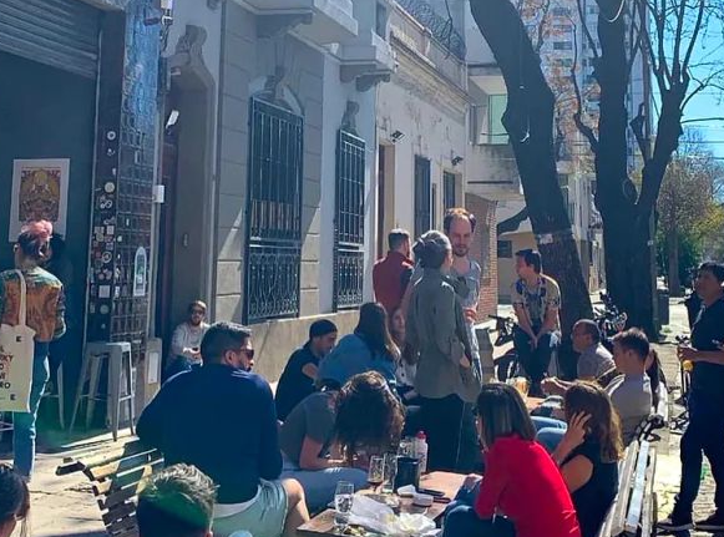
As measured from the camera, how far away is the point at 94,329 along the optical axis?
322 inches

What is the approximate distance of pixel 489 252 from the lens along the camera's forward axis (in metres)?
24.5

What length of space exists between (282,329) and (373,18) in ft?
18.0

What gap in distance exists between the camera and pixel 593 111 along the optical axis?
31858 mm

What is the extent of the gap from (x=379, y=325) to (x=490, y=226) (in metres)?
19.4

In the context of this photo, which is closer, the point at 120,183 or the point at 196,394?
the point at 196,394

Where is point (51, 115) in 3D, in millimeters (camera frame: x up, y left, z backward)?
(1446, 2928, -8488)

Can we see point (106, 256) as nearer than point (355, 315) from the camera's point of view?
Yes

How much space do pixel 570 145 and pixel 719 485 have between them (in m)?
34.3

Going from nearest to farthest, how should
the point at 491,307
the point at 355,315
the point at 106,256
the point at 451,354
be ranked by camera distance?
the point at 451,354 < the point at 106,256 < the point at 355,315 < the point at 491,307

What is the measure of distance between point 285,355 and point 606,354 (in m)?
5.37

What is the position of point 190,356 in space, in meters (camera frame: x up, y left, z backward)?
(-0.85, 1.66, -8.66)

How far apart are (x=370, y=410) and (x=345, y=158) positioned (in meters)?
9.80

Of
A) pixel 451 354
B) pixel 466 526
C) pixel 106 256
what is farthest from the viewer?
pixel 106 256

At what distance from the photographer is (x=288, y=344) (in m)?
12.0

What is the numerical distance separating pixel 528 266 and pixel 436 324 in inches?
134

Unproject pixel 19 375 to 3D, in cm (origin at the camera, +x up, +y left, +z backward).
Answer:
(-68, 218, -571)

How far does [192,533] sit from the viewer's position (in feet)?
8.15

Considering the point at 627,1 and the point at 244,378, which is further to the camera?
the point at 627,1

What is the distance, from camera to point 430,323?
5.92 m

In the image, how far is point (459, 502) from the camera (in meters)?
4.15

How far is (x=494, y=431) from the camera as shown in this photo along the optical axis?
3837 mm

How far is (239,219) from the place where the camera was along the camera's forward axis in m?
10.8
